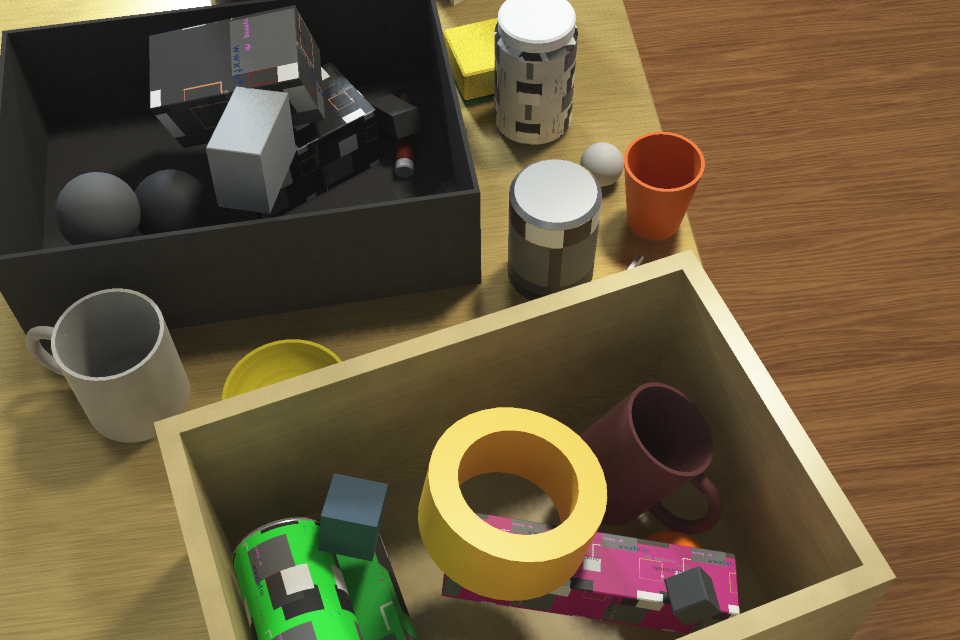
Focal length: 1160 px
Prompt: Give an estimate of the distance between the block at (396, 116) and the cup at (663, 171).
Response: roughly 24.5 cm

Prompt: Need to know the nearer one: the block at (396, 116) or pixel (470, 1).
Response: The block at (396, 116), I think.

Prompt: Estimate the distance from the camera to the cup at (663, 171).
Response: The cup at (663, 171) sits about 103.2 cm away.

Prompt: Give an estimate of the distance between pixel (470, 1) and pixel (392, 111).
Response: roughly 22.3 cm

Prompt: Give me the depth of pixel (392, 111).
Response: Looks like 106.3 cm.

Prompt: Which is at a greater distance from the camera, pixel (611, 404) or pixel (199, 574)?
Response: Probably pixel (611, 404).

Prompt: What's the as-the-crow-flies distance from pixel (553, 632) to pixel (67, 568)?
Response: Around 36.2 cm.

